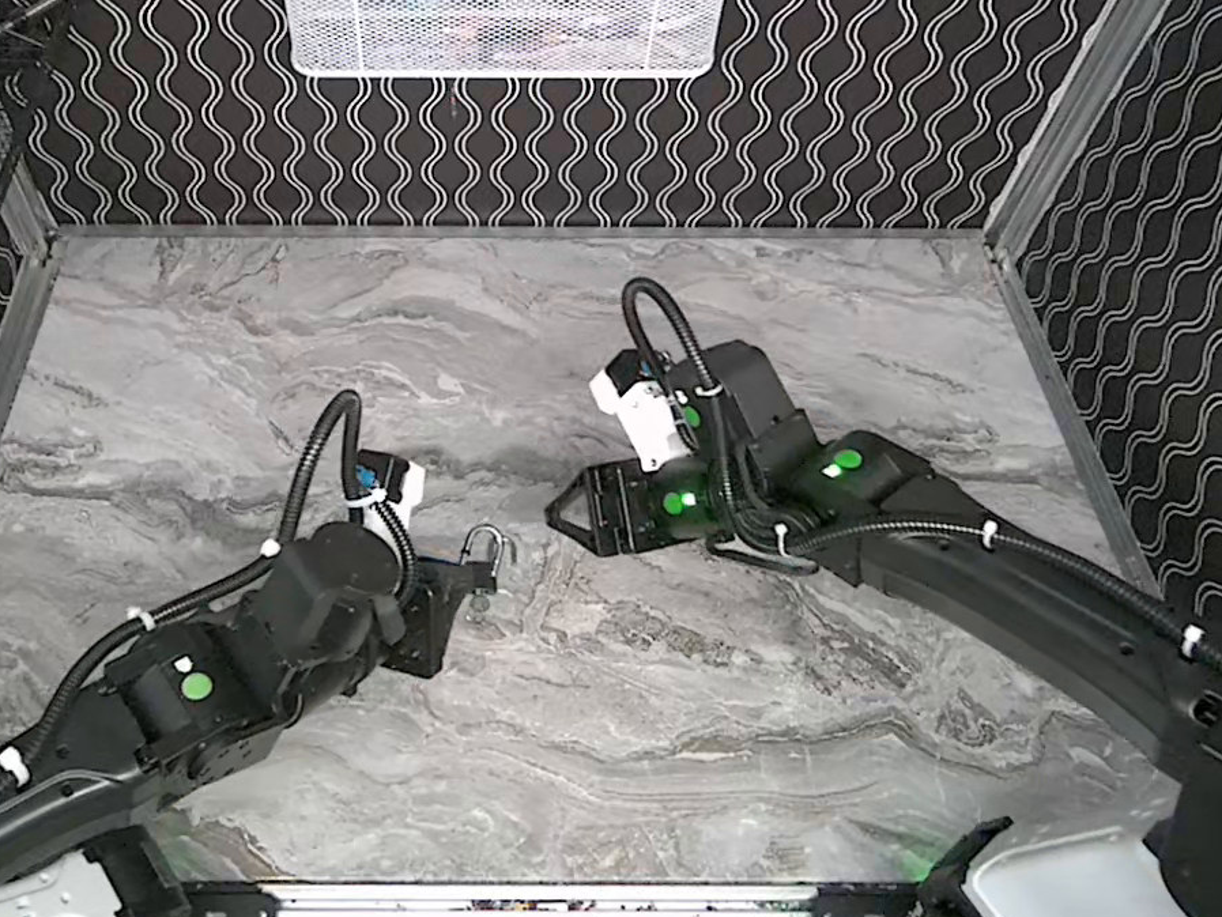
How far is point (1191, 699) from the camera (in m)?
0.441
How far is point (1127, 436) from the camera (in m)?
1.031
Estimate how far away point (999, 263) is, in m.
1.250
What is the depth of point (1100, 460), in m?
1.086
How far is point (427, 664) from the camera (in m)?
0.669
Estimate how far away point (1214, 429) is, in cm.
91.0
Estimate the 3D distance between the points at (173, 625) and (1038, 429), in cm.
89.6
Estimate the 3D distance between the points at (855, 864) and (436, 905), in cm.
33.3
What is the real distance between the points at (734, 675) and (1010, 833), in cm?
26.2
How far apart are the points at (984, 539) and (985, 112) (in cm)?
76.4
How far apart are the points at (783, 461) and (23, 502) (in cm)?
73.4
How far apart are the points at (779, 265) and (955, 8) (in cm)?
32.5
